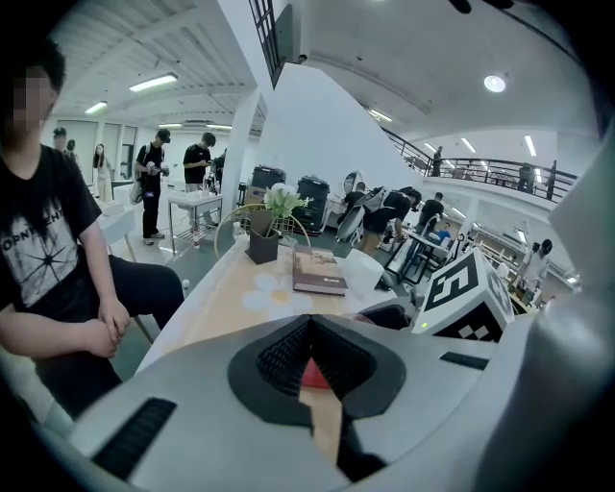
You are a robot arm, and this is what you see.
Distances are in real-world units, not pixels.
Input: Measure how far the point at column 199, row 172 and the point at column 261, row 188 are from each other.
Output: Roughly 1.06m.
Input: Which has the larger distance to the camera, the point at column 261, row 188 or the point at column 375, row 295?
Output: The point at column 261, row 188.
Input: What's the range from the camera to the point at column 355, row 113?
Output: Roughly 2.40m.
Input: What's the distance from my viewpoint to the point at column 199, row 172?
Output: Roughly 1.82m.
Input: The point at column 282, row 138 — depth?
Output: Roughly 2.44m.
